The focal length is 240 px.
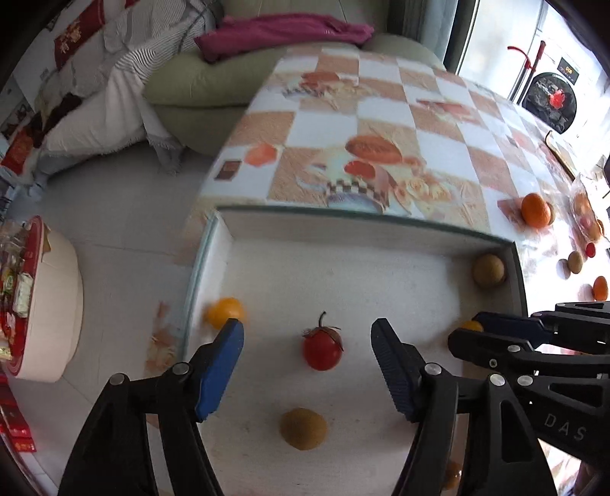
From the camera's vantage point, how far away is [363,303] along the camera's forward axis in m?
0.141

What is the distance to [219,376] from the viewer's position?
7.8 cm

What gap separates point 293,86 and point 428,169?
0.205 meters

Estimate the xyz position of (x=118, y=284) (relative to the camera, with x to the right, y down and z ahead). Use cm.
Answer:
(-79.9, 10.3, 75.4)

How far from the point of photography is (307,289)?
0.479 ft

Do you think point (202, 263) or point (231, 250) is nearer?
point (202, 263)

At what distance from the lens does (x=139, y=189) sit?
934mm

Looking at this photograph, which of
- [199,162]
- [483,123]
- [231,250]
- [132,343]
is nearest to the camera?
[231,250]

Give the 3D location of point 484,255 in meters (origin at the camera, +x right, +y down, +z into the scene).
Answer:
(0.127, -0.003, 0.134)

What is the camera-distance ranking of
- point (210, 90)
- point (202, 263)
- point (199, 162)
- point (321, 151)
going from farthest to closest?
point (199, 162) > point (210, 90) > point (321, 151) > point (202, 263)

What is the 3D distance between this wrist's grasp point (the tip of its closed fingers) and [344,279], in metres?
0.037

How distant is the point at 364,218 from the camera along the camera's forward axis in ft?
0.433

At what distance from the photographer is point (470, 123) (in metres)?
0.224

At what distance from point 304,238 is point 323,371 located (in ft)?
0.275

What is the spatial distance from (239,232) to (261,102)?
0.627 ft

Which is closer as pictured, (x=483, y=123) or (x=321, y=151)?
(x=321, y=151)

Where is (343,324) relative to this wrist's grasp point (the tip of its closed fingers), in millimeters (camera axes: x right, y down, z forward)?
(22, 4, 6)

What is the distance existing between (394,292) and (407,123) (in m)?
0.195

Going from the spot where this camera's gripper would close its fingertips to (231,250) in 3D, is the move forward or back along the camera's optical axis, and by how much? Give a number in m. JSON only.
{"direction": "forward", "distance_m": 0.027}

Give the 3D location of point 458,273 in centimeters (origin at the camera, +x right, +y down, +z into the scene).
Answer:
(11.0, 1.0, 14.7)

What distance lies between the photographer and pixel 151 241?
0.823 meters

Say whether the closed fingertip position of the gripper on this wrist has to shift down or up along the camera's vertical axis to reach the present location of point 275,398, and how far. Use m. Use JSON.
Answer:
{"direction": "down", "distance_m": 0.046}

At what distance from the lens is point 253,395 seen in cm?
12.1

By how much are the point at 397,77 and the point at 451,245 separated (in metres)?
0.298

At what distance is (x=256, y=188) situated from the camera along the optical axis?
18.1 centimetres

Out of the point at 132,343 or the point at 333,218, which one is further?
the point at 132,343

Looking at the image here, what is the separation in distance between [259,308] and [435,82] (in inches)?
16.38
